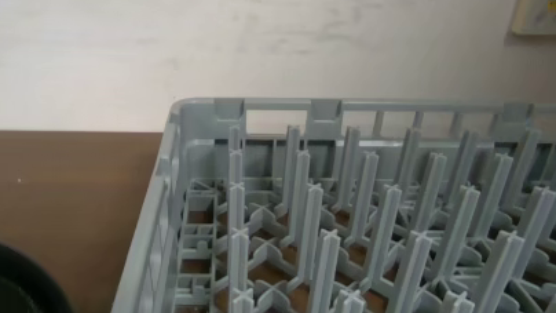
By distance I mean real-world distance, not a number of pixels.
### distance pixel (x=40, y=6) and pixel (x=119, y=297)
48 cm

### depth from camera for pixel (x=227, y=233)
39 cm

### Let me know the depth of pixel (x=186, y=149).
44 cm

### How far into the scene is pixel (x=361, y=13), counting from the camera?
58 cm

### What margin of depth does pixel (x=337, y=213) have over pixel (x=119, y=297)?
26 cm

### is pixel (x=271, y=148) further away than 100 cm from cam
no

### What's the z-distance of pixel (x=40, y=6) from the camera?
53 cm

